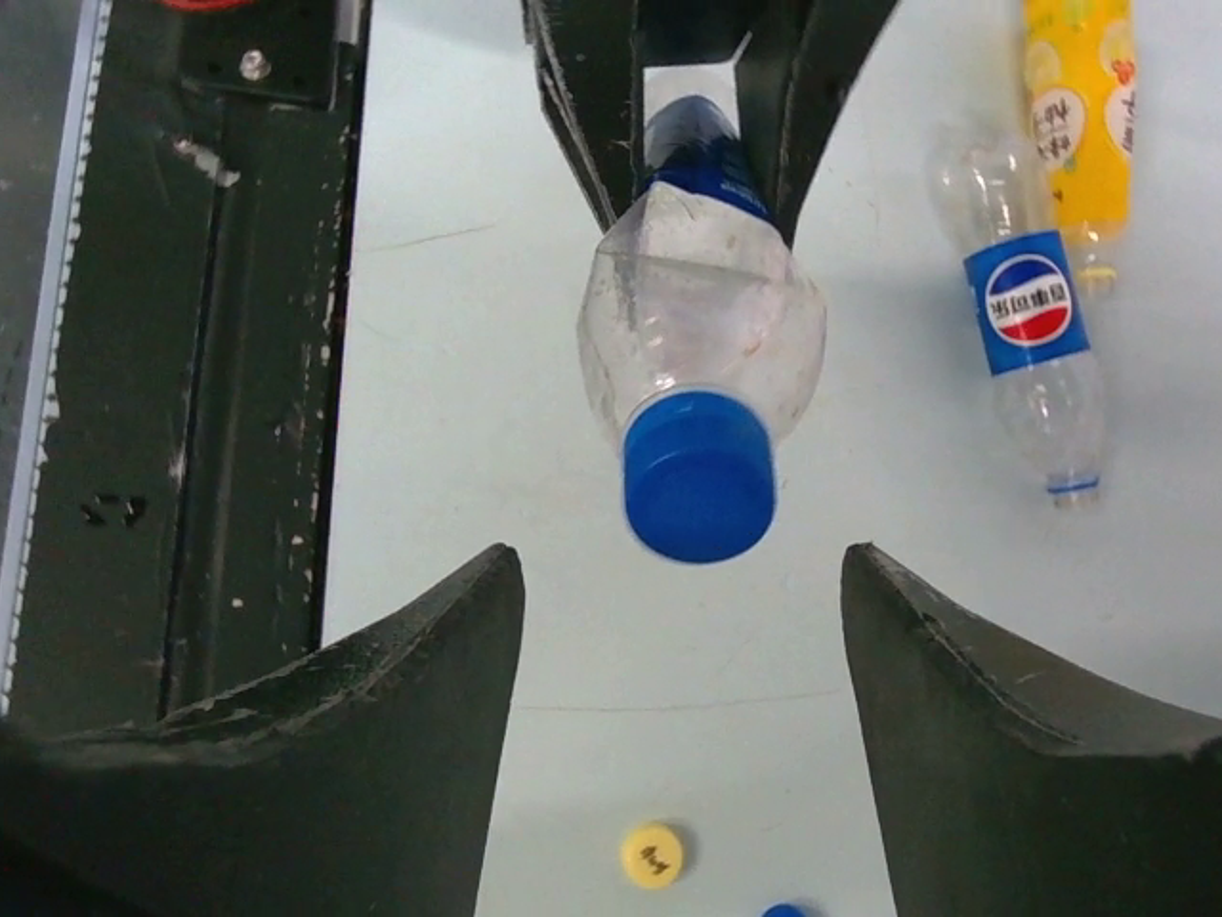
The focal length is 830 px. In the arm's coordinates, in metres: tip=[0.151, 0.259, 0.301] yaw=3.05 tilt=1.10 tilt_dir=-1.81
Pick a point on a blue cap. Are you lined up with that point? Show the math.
Blue cap: pixel (697, 474)
Going straight down, the gripper lands at: (668, 561)
Gap right in the image: about 0.004 m
Gap up in the image: about 0.014 m
Image right, in the arm's axes = (cos(yaw), sin(yaw)) = (cos(3.05), sin(3.05)) = (-0.996, 0.091)
Image up, in the arm's axes = (-sin(yaw), cos(yaw)) = (-0.091, -0.996)
Move = gap right * image right + gap up * image up = 0.004 * (-0.996, 0.091) + 0.014 * (-0.091, -0.996) = (-0.005, -0.014) m
Target = tip + move = (0.151, 0.259) + (-0.005, -0.014) = (0.146, 0.245) m
Length of the move = sqrt((-0.005)^2 + (-0.014)^2) = 0.015 m
Lined up (within 0.02 m)? 0.015 < 0.02, so yes
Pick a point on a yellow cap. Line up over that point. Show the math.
Yellow cap: pixel (652, 854)
Going straight down, the gripper lands at: (668, 561)
Gap right in the image: about 0.063 m
Gap up in the image: about -0.129 m
Image right, in the arm's axes = (cos(yaw), sin(yaw)) = (cos(3.05), sin(3.05)) = (-0.996, 0.091)
Image up, in the arm's axes = (-sin(yaw), cos(yaw)) = (-0.091, -0.996)
Move = gap right * image right + gap up * image up = 0.063 * (-0.996, 0.091) + (-0.129) * (-0.091, -0.996) = (-0.051, 0.134) m
Target = tip + move = (0.151, 0.259) + (-0.051, 0.134) = (0.100, 0.393) m
Length of the move = sqrt((-0.051)^2 + 0.134^2) = 0.143 m
Lined up already (within 0.02 m)? 0.143 >= 0.02, so no
